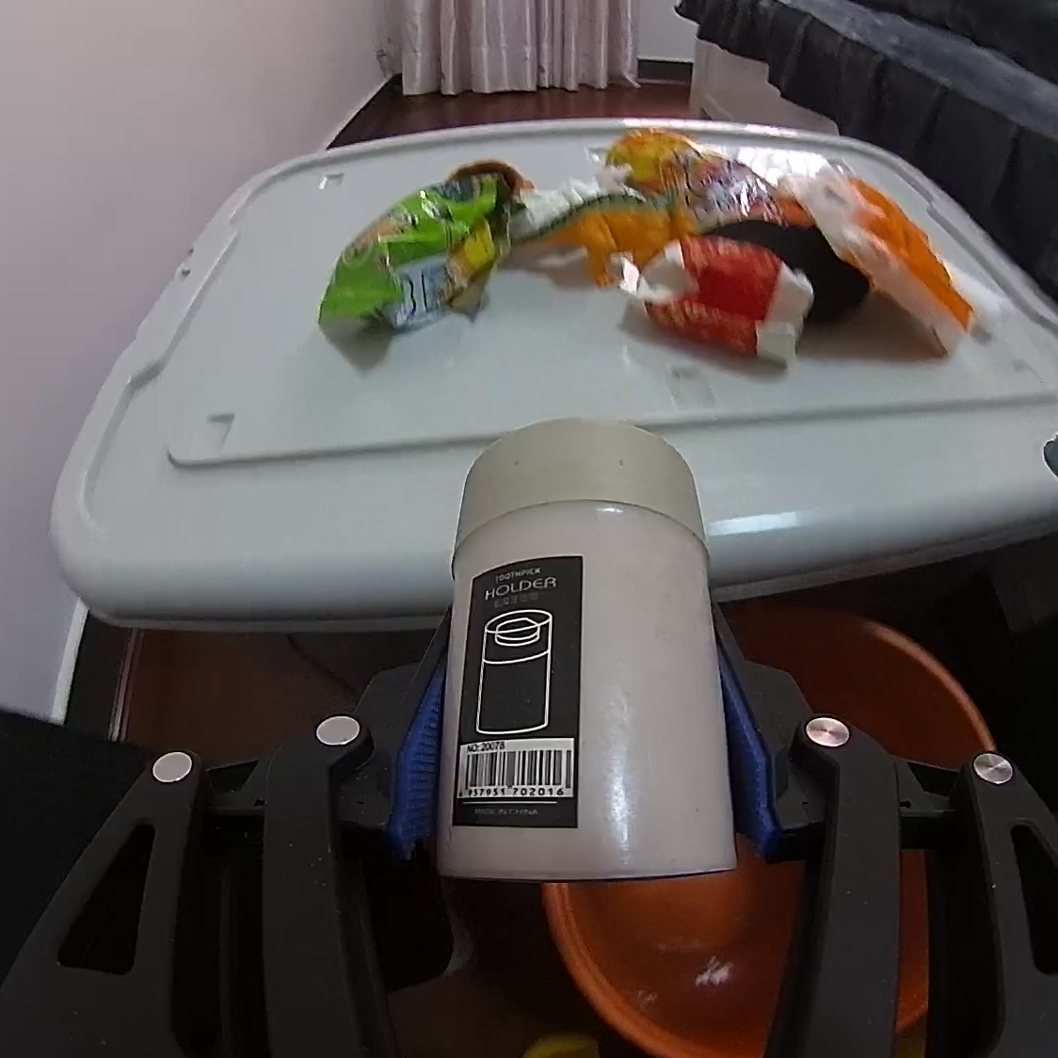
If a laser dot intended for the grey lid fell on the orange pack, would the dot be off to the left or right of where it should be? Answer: right
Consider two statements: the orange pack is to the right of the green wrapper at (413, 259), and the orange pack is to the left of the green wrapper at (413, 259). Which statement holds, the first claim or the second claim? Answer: the first claim
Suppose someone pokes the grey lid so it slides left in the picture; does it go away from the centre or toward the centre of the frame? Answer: away from the centre
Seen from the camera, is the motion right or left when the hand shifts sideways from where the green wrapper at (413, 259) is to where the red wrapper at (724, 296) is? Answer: right
